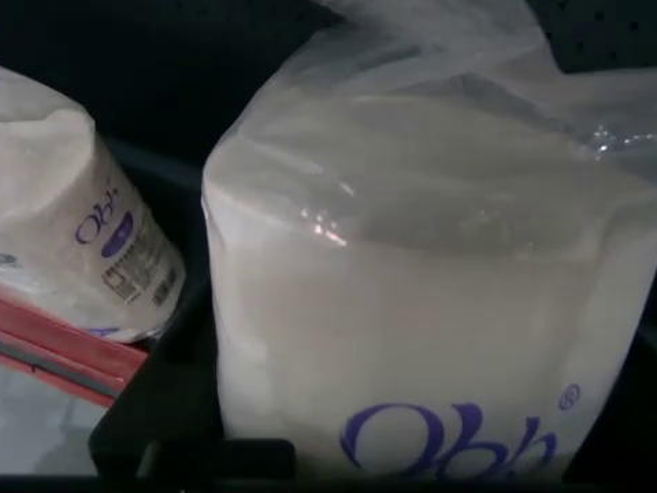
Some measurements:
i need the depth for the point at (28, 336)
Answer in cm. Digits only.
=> 32
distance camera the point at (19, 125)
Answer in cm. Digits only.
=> 17
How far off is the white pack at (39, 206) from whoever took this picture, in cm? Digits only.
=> 17
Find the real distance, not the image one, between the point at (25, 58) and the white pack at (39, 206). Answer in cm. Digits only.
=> 36
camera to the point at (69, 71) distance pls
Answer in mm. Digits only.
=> 423
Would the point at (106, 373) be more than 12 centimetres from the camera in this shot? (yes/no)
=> Yes.
